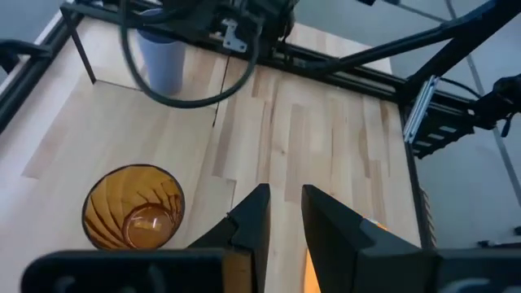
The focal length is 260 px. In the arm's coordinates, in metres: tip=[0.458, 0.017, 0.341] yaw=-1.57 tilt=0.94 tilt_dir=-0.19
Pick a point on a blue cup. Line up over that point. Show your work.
Blue cup: pixel (161, 56)
Going straight down, the gripper lands at: (212, 281)
Gap right in the picture ~ -0.123 m
Gap up in the picture ~ 0.301 m
Picture right, in the arm's axes = (cos(yaw), sin(yaw)) = (cos(-1.57), sin(-1.57)) = (0.001, -1.000)
Picture up, in the arm's axes = (-sin(yaw), cos(yaw)) = (1.000, 0.001)
Move = gap right * picture right + gap up * picture up = -0.123 * (0.001, -1.000) + 0.301 * (1.000, 0.001) = (0.301, 0.123) m
New position = tip + move = (0.458, 0.017) + (0.301, 0.123) = (0.759, 0.140) m
Length of the move = sqrt(0.301**2 + 0.123**2) = 0.325 m
Lined up already (within 0.02 m)? 0.325 >= 0.02, so no
